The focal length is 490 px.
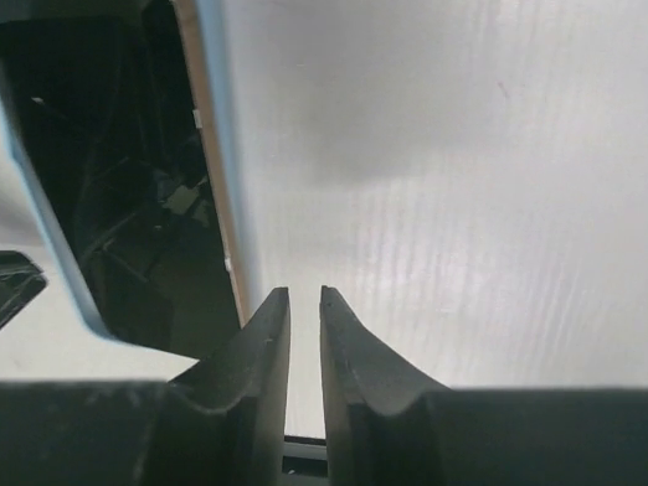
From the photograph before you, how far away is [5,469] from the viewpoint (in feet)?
0.098

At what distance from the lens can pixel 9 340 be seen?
0.260 metres

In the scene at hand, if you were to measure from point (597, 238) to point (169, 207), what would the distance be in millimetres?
157

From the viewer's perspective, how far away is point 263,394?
73mm

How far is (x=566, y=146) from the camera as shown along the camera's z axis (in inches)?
6.22

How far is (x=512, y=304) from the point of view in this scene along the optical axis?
199mm

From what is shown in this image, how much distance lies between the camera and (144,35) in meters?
0.142

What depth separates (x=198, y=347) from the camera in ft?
0.732

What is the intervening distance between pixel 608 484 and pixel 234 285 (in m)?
0.178

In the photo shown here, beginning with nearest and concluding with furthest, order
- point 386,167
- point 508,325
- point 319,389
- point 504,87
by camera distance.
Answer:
point 504,87, point 386,167, point 508,325, point 319,389

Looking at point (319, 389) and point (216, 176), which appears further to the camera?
point (319, 389)

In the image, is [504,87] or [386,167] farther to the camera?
[386,167]

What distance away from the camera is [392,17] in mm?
142

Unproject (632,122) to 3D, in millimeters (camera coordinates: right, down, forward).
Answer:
(95, -37, 151)

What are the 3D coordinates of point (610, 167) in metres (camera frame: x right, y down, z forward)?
(0.094, -0.025, 0.160)

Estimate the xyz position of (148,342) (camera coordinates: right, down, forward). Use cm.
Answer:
(-8.3, 4.7, 22.6)

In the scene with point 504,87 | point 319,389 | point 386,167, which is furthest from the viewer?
point 319,389

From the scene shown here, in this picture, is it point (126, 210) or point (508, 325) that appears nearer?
point (126, 210)

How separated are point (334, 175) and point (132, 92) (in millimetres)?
73

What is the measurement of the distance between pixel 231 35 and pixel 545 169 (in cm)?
11.2

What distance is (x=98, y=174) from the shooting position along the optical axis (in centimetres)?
17.3

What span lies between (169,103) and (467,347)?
0.521ft

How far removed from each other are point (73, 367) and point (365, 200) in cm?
19.8
